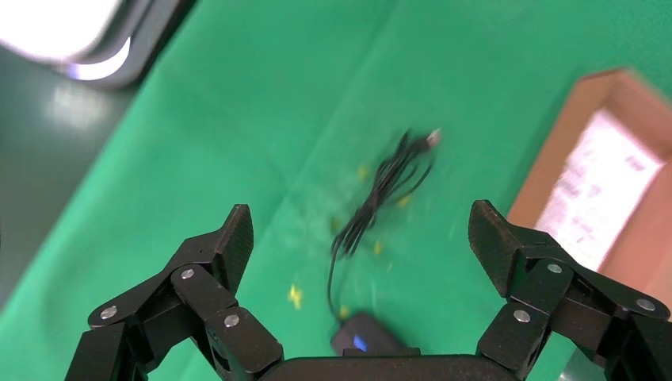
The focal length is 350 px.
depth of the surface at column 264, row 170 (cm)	34
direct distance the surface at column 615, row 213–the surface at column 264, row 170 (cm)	44
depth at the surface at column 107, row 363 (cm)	7
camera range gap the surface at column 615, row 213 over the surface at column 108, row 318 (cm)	36
